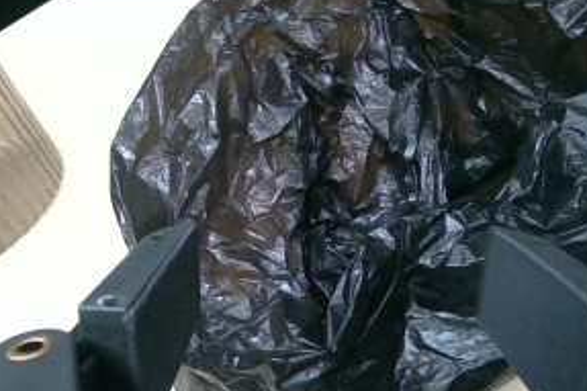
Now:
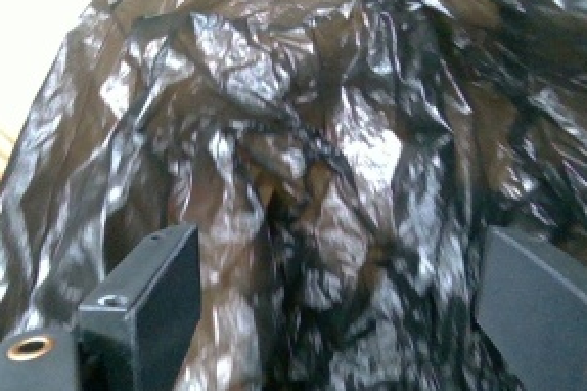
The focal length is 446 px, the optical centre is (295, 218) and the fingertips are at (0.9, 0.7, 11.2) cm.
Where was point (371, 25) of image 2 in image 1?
[371, 18]
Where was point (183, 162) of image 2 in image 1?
[259, 69]
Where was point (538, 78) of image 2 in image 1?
[481, 52]
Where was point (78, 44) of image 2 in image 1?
[193, 20]
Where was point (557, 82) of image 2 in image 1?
[492, 53]
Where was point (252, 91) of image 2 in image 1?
[300, 39]
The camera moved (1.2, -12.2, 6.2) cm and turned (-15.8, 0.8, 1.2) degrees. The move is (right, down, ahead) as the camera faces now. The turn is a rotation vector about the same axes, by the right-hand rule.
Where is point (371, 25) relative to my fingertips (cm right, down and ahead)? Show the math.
Match in image 1: (371, 18)
Lens distortion: small
Without the rotation = (371, 18) rotated by (15.8, -0.8, -1.2) degrees = (372, -157)
Parallax in y = -157 − 25 = -182 px
Pixels from centre = -157 − 218 = -375 px
Depth = (focal length × move down − pixels from centre × move ahead) ÷ parallax = (446 × (-12.2) − (-375) × 6.2) ÷ (-182) = (-5441.2 − (-2325)) ÷ (-182) = -3116.2 ÷ (-182) = 17.1 cm
Right of the camera = (x − centre x) × depth ÷ focal length = (371 − 295) × 17.1 ÷ 446 = 2.9 cm
Down from the camera = (y − centre y) × depth ÷ focal length = (25 − 218) × 17.1 ÷ 446 = -7.4 cm
Offset = (right, down, depth) − fingertips = (2.9, -7.4, 17.1) − (0.9, 0.7, 11.2) = (2.0, -8.1, 5.9) cm
Would closing now pinch that exact spot? no
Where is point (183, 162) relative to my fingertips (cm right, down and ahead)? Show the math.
Match in image 1: (259, 69)
Lens distortion: small
Without the rotation = (259, 69) rotated by (15.8, -0.8, -1.2) degrees = (242, -85)
Parallax in y = -85 − 162 = -247 px
Pixels from centre = -85 − 218 = -303 px
Depth = (focal length × move down − pixels from centre × move ahead) ÷ parallax = (446 × (-12.2) − (-303) × 6.2) ÷ (-247) = (-5441.2 − (-1878.6)) ÷ (-247) = -3562.6 ÷ (-247) = 14.4 cm
Right of the camera = (x − centre x) × depth ÷ focal length = (183 − 295) × 14.4 ÷ 446 = -3.6 cm
Down from the camera = (y − centre y) × depth ÷ focal length = (162 − 218) × 14.4 ÷ 446 = -1.8 cm
Offset = (right, down, depth) − fingertips = (-3.6, -1.8, 14.4) − (0.9, 0.7, 11.2) = (-4.5, -2.5, 3.2) cm
Would closing now pinch that exact spot? no
